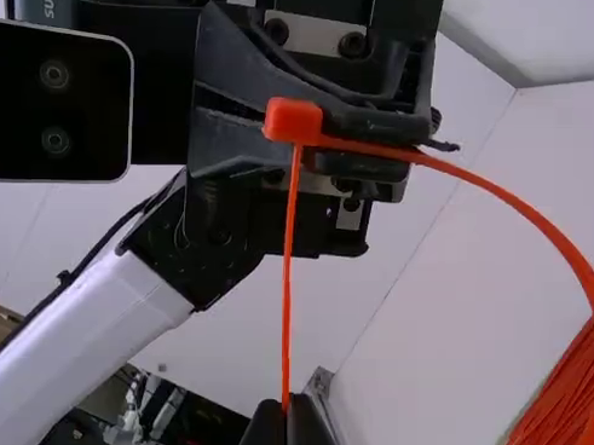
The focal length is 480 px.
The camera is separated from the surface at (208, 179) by 141 mm.
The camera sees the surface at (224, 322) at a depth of 845 mm.
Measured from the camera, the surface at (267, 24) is 126 mm away.
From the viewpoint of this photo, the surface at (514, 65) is 842 mm away.
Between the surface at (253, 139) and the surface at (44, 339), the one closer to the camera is the surface at (253, 139).
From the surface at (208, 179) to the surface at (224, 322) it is 738 mm.
